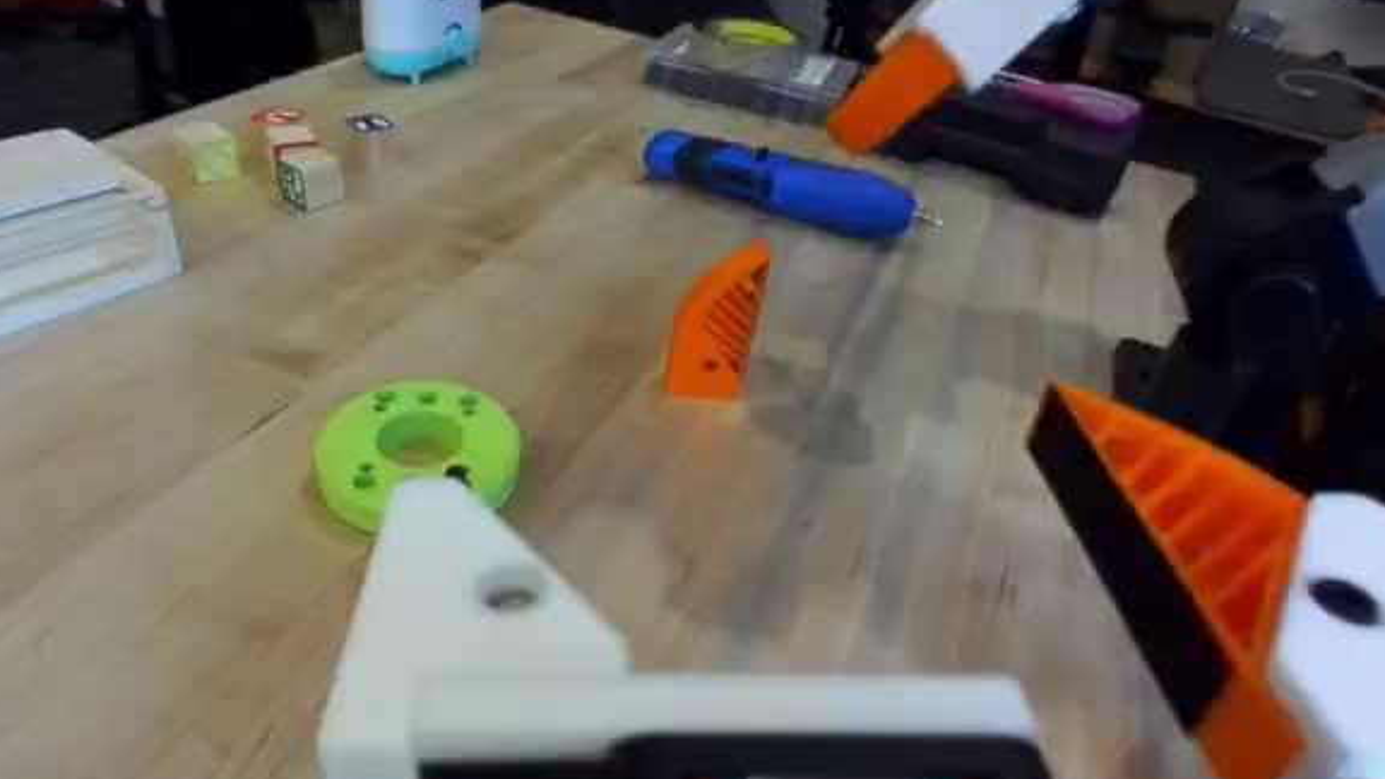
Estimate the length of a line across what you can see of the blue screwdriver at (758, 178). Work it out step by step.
Real size ≈ 23.5 cm
Opposite edges: (644, 150), (936, 223)
Size in pixels = √((936 − 644)² + (223 − 150)²) = 301 px
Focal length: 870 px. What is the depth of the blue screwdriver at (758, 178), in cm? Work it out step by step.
Depth = focal length × real size ÷ size in pixels = 870 × 23.5 ÷ 301 = 67.9 cm
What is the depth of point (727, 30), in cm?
90.9
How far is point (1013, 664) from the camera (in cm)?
35.0
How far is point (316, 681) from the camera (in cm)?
30.9
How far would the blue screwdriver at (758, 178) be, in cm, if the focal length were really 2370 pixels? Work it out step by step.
Depth = focal length × real size ÷ size in pixels = 2370 × 23.5 ÷ 301 = 185.0 cm
